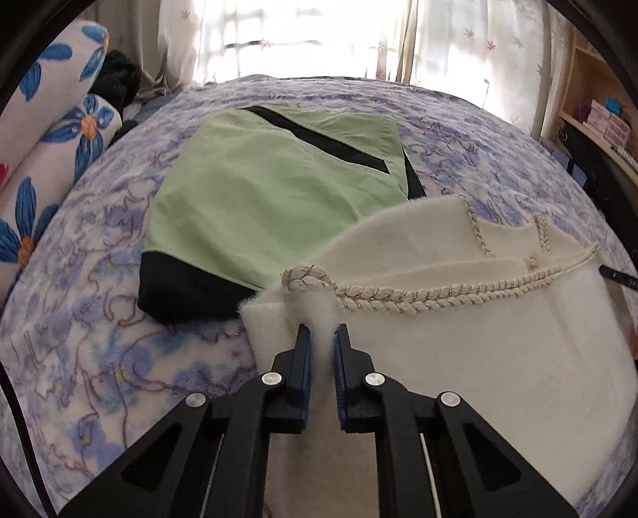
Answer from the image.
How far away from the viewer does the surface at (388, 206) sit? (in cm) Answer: 22.0 centimeters from the camera.
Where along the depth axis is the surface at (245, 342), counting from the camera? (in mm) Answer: Somewhere near 169 millimeters.
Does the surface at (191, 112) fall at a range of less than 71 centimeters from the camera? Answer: Yep.
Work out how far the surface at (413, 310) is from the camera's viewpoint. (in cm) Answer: 14.6 centimeters from the camera.
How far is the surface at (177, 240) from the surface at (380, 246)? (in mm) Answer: That's roughly 159 millimeters.
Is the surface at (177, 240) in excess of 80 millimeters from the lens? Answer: Yep.
